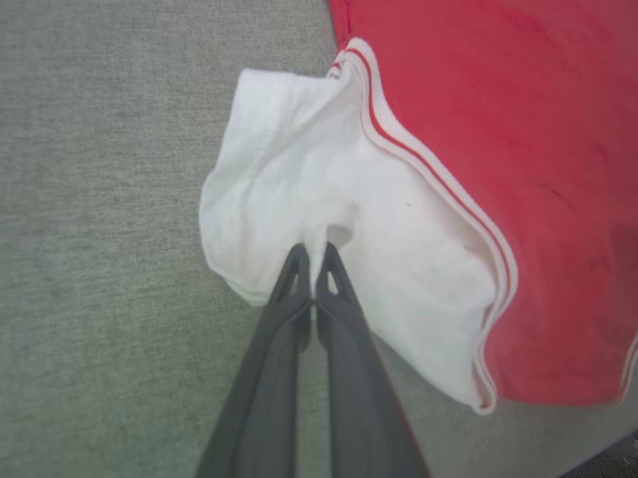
Estimate the distance between the camera and the surface at column 39, row 127. In inches, please. Format: JSON
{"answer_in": 4.4}
Does the white sleeve at column 303, row 166 fall at a range of less than 9.9 inches from the camera? Format: JSON
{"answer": true}
Is the distance from the camera to the surface at column 425, row 355 smaller than the distance from the camera to the surface at column 608, row 112? Format: JSON
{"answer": true}
How far would I have to move to get from the surface at column 39, row 127 to the surface at column 543, row 213 in a straight line? In inches, please. Format: JSON
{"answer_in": 8.4}
How distant is the white sleeve at column 303, row 166 from the surface at column 117, row 222? In inches, please. Format: JSON
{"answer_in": 2.7}
